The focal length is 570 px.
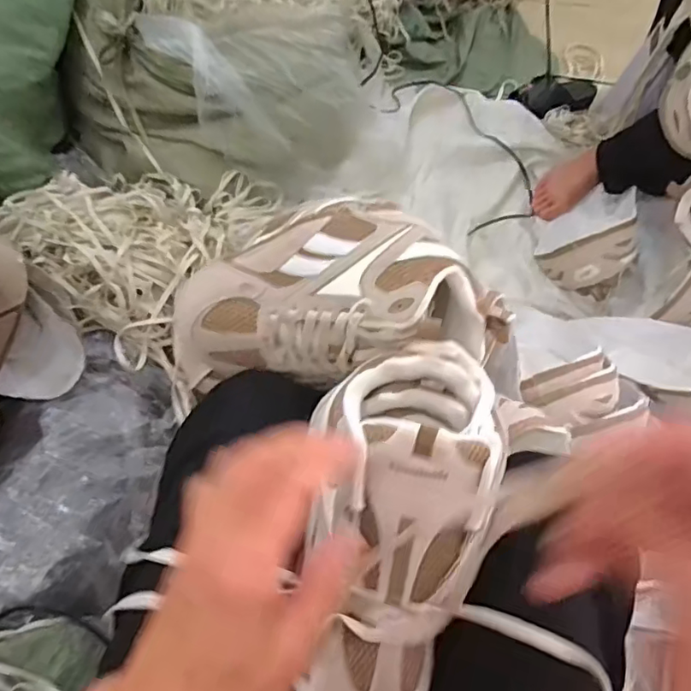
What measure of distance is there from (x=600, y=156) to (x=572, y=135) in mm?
122

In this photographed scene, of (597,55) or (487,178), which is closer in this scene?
(487,178)

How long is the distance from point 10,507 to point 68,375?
0.169m

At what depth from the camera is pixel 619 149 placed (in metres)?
1.054

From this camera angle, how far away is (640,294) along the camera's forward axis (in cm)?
97.8

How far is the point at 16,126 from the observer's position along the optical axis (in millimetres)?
853

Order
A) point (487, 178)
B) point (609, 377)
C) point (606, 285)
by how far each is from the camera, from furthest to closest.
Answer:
point (487, 178)
point (606, 285)
point (609, 377)

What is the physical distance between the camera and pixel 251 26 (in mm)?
1002

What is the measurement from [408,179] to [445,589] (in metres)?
0.912

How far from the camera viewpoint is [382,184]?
1085 mm

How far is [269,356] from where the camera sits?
1.460 ft

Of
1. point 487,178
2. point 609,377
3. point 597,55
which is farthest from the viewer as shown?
point 597,55

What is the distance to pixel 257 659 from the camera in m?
0.209

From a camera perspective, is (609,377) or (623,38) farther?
(623,38)

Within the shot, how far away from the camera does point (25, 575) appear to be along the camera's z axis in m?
0.619

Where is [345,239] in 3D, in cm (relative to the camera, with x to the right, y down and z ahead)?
(0.0, -7.6, 40.7)

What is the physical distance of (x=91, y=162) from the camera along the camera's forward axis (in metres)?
1.044

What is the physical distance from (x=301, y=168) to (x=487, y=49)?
666mm

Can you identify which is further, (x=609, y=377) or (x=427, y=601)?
(x=609, y=377)

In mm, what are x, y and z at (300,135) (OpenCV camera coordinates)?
(-78, -367, 990)

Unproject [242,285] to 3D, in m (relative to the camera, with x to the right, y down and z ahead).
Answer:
(-0.076, -0.045, 0.420)

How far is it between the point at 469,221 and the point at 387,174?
0.179m

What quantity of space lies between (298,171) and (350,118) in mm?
132
